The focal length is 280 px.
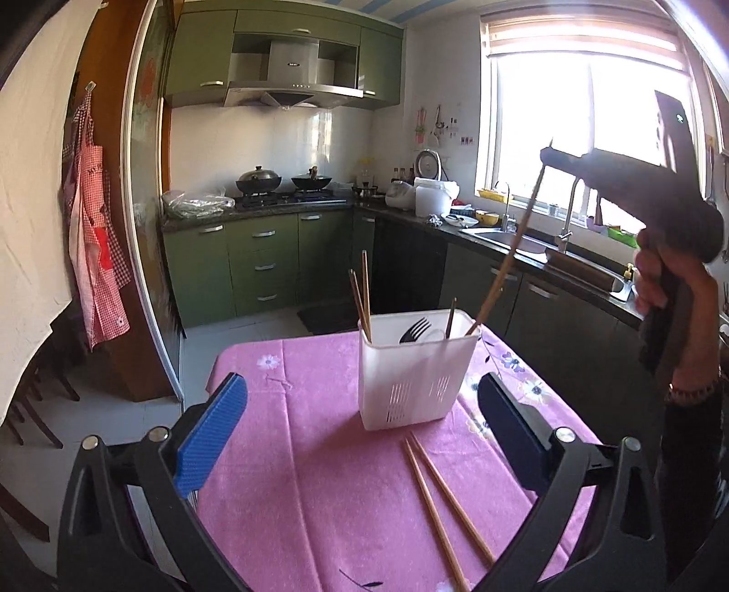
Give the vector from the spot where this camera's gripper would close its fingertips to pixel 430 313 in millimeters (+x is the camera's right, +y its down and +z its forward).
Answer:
(91, -15, 228)

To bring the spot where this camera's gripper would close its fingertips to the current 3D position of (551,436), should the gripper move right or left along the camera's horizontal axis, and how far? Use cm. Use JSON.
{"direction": "right", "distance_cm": 6.0}

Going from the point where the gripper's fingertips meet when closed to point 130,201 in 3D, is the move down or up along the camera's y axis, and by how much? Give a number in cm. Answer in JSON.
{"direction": "up", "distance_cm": 40.8}

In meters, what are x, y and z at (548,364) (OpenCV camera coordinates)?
(0.696, 0.247, 0.853)

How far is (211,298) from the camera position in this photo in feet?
5.436

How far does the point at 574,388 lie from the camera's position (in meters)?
0.755

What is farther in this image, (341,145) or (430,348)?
(341,145)

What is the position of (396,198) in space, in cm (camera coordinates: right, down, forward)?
(21.5, -60.8, 162.5)

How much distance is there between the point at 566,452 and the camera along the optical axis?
56 millimetres

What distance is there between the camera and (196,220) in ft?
4.609

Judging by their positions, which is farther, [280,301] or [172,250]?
[280,301]

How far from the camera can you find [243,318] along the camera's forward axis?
1864mm

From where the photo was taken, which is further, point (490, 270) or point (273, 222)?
point (273, 222)

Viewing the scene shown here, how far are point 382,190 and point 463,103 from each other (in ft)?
3.349

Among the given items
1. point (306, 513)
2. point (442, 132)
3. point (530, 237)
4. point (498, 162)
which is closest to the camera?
point (306, 513)

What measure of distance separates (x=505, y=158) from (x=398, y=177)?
2.774ft

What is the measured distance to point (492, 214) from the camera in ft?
4.559

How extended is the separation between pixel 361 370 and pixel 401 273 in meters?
1.279

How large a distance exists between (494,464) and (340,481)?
0.208 m

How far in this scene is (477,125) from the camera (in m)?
1.447

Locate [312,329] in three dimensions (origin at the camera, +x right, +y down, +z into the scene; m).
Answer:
(-0.327, 0.208, 1.862)

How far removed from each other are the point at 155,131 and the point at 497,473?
207.3 centimetres

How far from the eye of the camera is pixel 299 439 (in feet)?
1.128

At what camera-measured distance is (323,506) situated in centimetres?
25.7

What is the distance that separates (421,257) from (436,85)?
1.400m

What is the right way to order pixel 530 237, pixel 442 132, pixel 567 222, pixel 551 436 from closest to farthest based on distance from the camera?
pixel 551 436
pixel 567 222
pixel 530 237
pixel 442 132

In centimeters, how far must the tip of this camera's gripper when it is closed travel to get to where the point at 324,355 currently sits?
40.0
